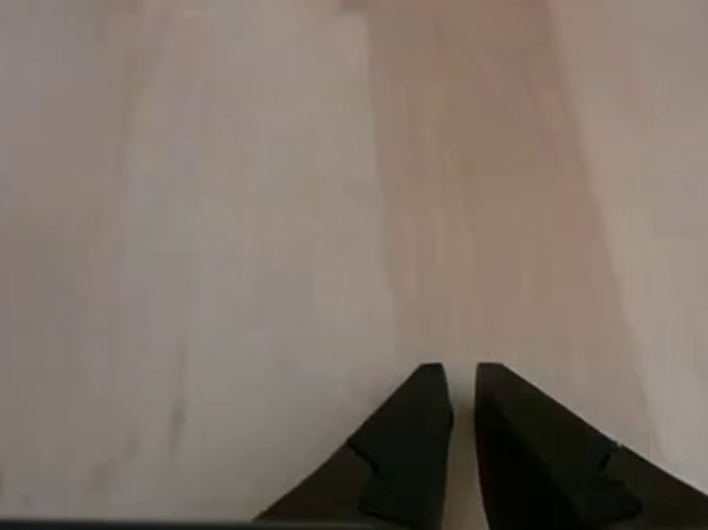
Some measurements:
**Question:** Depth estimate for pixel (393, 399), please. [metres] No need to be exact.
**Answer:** 0.09 metres

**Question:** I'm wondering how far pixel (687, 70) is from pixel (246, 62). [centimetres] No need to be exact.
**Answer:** 10 centimetres

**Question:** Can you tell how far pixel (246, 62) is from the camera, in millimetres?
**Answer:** 127 millimetres

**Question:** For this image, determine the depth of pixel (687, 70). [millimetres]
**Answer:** 151 millimetres

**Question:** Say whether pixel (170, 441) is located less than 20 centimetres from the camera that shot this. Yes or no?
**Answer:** yes

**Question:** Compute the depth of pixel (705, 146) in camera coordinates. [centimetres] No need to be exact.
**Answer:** 14 centimetres

